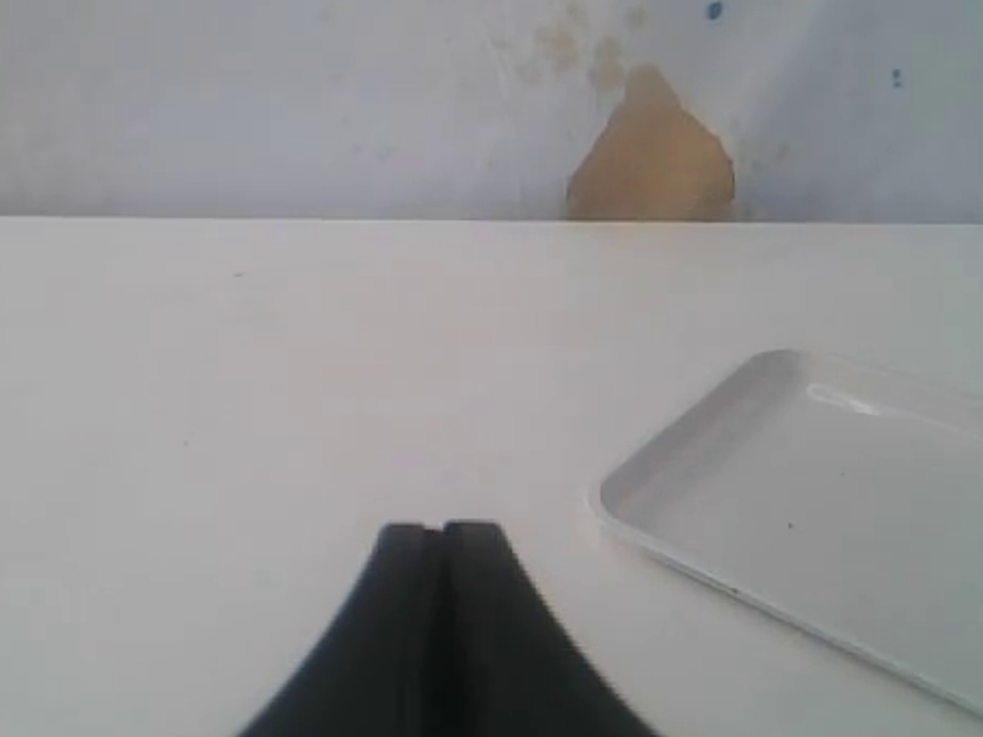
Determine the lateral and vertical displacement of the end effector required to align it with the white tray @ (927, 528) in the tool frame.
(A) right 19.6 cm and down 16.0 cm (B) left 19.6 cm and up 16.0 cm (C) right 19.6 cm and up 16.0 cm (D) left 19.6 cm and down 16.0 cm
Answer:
A
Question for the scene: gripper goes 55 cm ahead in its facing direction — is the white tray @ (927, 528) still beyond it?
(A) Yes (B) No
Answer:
B
